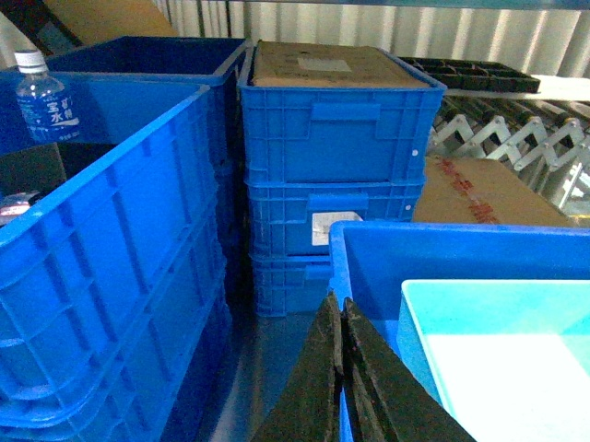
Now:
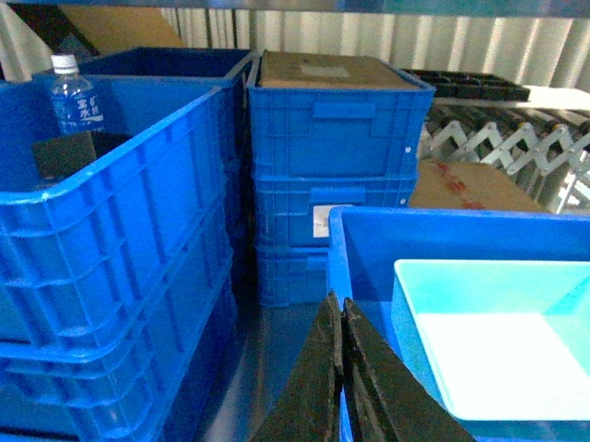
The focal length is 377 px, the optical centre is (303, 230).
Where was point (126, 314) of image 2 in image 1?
[99, 362]
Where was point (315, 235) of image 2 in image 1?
[314, 243]
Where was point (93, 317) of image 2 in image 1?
[55, 374]
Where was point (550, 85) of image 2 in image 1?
[558, 73]
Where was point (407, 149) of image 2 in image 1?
[414, 152]
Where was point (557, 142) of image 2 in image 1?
[567, 136]
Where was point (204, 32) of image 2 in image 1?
[195, 17]
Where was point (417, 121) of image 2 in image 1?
[425, 122]
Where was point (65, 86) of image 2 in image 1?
[33, 87]
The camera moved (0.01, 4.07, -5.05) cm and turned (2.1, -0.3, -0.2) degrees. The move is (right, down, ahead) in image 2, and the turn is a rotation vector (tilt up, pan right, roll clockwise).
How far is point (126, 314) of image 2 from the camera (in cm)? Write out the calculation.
Same point in image 1: (99, 362)
Lens distortion: small
Corrected for the turn = (99, 362) rotated by (-2.1, 0.3, 0.2) degrees = (98, 377)
Disparity in y = 377 − 314 = 63 px
Pixels from centre = 377 − 230 = 147 px
Depth = (focal length × move down − pixels from centre × move ahead) ÷ disparity = (377 × 4.07 − 147 × (-5.05)) ÷ 63 = (1534.39 − (-742.35)) ÷ 63 = 2276.74 ÷ 63 = 36.1 cm
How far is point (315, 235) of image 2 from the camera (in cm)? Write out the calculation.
Same point in image 1: (314, 243)
Lens distortion: small
Corrected for the turn = (314, 243) rotated by (-2.1, 0.3, 0.2) degrees = (316, 257)
Disparity in y = 257 − 235 = 22 px
Pixels from centre = 257 − 230 = 27 px
Depth = (focal length × move down − pixels from centre × move ahead) ÷ disparity = (377 × 4.07 − 27 × (-5.05)) ÷ 22 = (1534.39 − (-136.35)) ÷ 22 = 1670.74 ÷ 22 = 75.9 cm
